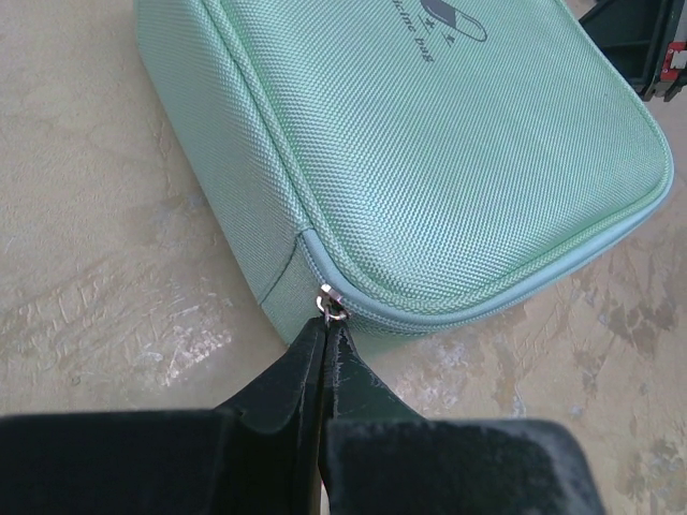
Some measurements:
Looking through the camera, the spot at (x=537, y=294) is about 28 centimetres away.
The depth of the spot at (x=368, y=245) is 14 centimetres.
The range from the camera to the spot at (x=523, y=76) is 20 centimetres.
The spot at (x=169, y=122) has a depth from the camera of 23 centimetres.
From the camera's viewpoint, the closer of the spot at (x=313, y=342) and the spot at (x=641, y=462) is the spot at (x=313, y=342).
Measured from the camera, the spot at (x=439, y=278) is 14 centimetres away.
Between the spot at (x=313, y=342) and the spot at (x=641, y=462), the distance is 27 centimetres.
